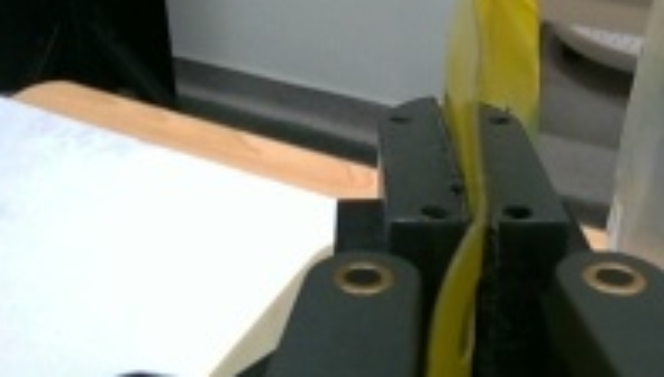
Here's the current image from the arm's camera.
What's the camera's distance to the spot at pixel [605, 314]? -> From the viewpoint of this photo, the spot at pixel [605, 314] is 0.07m away.
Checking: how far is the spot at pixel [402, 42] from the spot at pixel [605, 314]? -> The spot at pixel [402, 42] and the spot at pixel [605, 314] are 1.43m apart.
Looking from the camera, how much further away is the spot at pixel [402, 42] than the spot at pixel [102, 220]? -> The spot at pixel [402, 42] is more remote from the camera than the spot at pixel [102, 220] by 1.05m.
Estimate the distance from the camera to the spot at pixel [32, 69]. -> Along the camera's viewing axis, the spot at pixel [32, 69] is 1.47m out.
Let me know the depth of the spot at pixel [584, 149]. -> The picture puts the spot at pixel [584, 149] at a depth of 1.53m.
